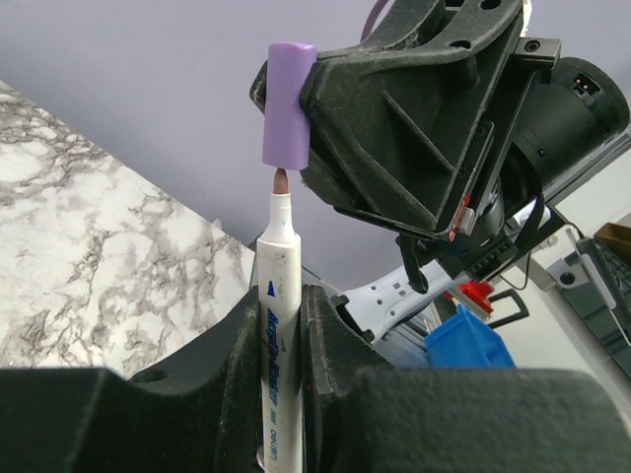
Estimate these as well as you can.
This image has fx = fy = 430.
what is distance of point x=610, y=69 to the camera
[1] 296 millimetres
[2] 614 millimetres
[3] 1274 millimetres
[2] 614 millimetres

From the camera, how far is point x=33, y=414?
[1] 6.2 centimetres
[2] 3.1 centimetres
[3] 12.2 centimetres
[2] 3.1 centimetres

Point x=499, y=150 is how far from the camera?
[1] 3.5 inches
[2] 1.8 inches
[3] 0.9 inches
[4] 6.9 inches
[4] 6.9 inches

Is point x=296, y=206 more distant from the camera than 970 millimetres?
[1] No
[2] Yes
[1] No

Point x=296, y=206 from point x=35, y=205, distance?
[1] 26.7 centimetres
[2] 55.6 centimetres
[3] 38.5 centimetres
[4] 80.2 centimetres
[3] 38.5 centimetres

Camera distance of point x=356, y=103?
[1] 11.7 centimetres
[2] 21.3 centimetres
[1] 11.7 centimetres

